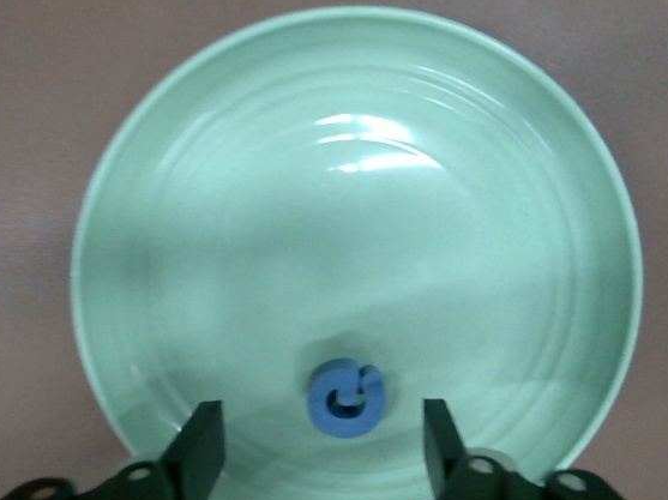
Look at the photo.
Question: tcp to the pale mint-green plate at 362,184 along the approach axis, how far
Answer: 0.7 inches

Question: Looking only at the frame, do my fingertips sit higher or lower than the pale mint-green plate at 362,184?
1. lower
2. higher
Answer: 1

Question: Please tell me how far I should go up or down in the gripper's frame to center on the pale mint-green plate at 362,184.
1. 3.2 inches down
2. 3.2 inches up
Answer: 2

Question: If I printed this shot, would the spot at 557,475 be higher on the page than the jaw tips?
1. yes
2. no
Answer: 2

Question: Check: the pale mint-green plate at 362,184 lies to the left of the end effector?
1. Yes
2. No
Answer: 2

